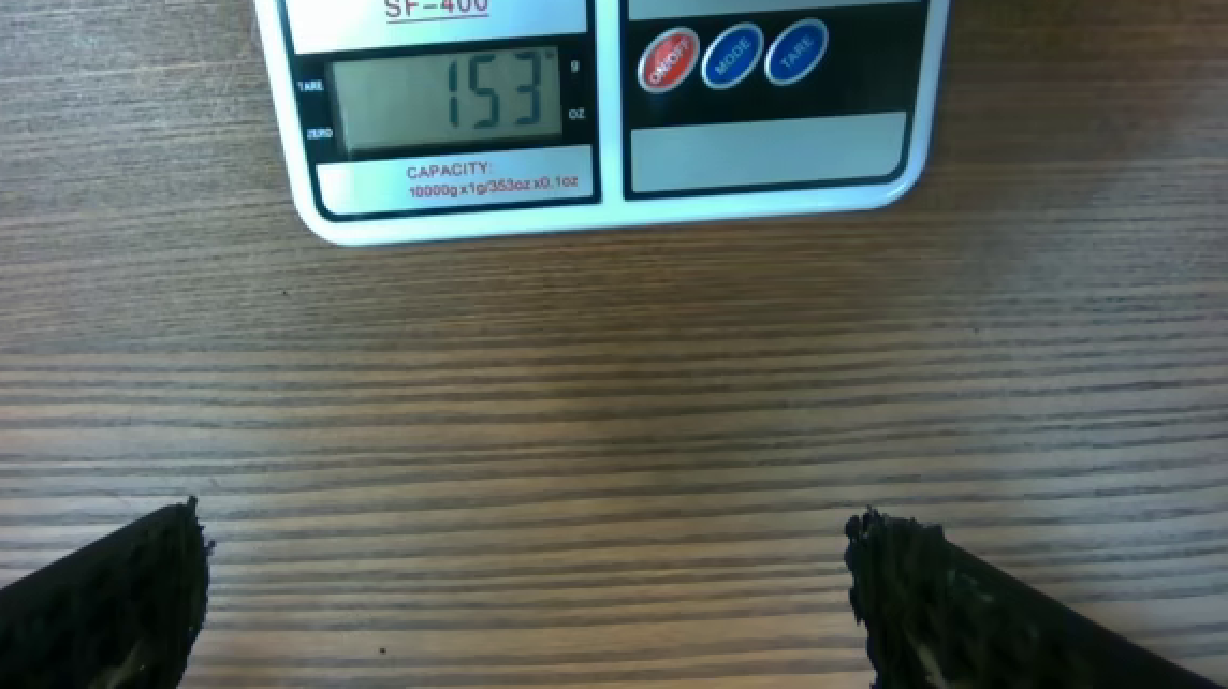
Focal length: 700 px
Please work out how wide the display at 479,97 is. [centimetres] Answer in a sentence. Width-wise, the display at 479,97 comes in at 2.0 cm.
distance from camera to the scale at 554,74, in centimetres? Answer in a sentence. Measured from the camera, the scale at 554,74 is 15.6 cm away.
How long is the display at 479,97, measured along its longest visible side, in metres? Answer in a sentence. The true length of the display at 479,97, not its pixel size, is 0.050 m.
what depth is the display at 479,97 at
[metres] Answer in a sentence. The camera sees the display at 479,97 at a depth of 0.157 m.
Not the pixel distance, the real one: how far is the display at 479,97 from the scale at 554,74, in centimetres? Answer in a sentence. Measured point to point, the display at 479,97 and the scale at 554,74 are 1.8 cm apart.
